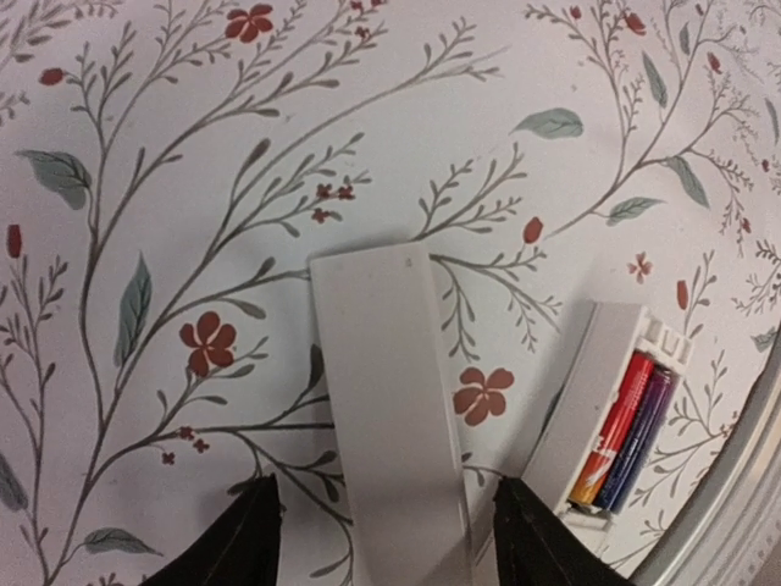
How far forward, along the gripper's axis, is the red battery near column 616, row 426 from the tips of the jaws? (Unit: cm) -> About 0.8 cm
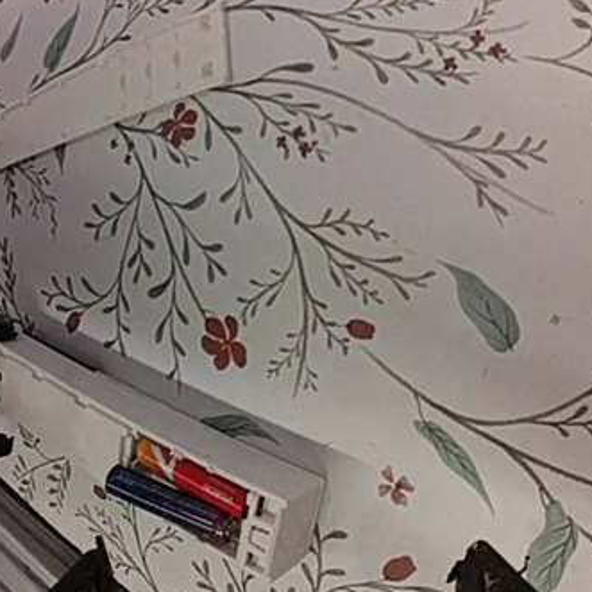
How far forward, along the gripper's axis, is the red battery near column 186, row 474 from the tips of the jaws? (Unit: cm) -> About 6.5 cm
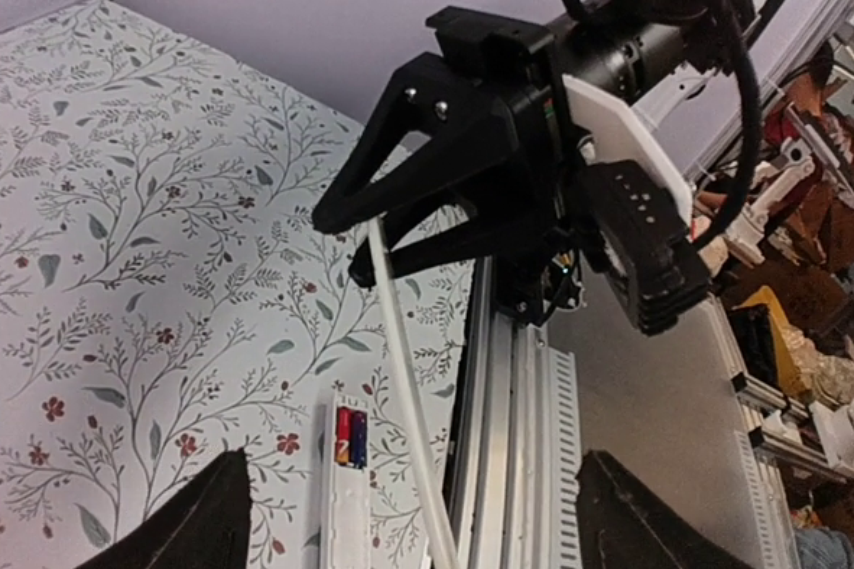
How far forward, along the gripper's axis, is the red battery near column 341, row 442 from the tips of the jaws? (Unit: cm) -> About 16.4 cm
